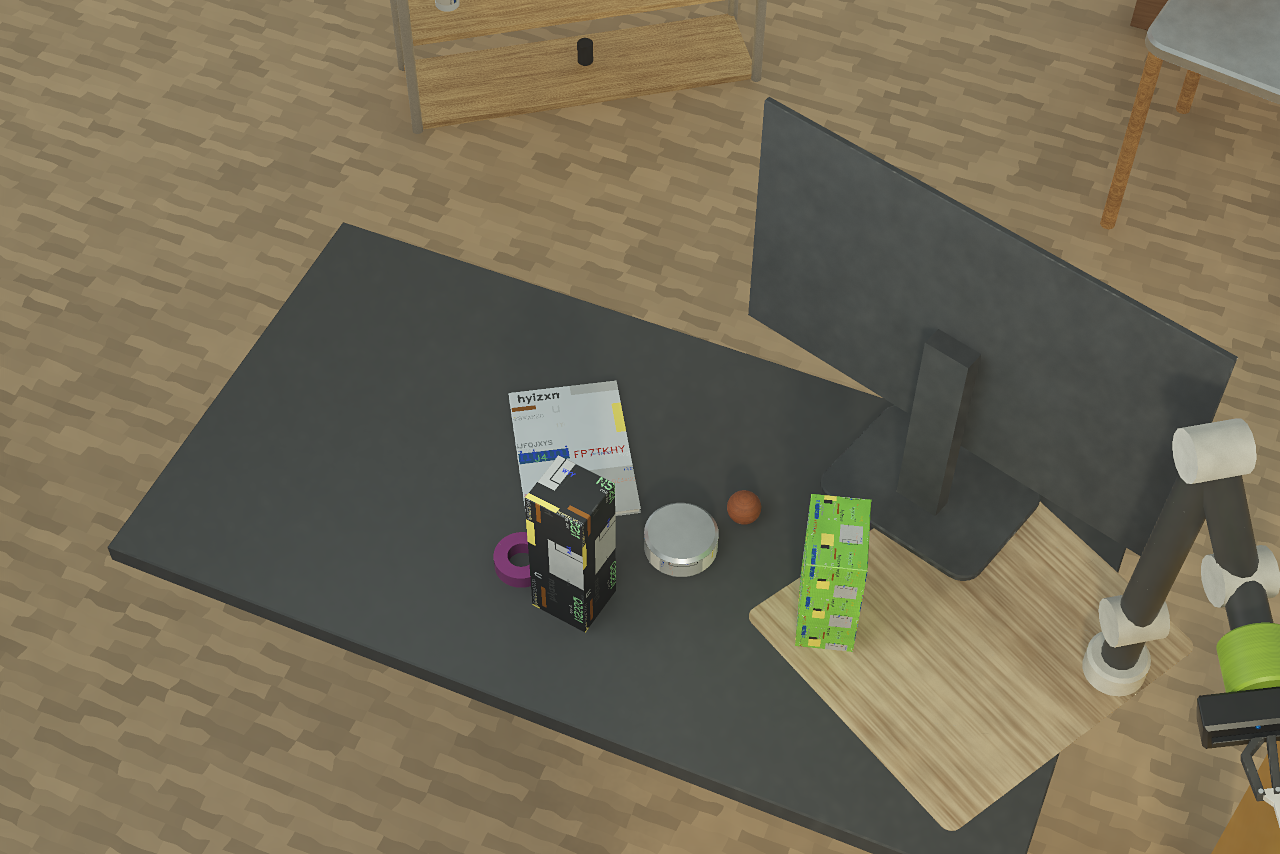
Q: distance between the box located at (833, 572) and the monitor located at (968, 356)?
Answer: about 27 centimeters
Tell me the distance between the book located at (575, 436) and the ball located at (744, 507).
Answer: about 23 centimeters
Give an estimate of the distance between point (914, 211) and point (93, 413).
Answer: about 189 centimeters
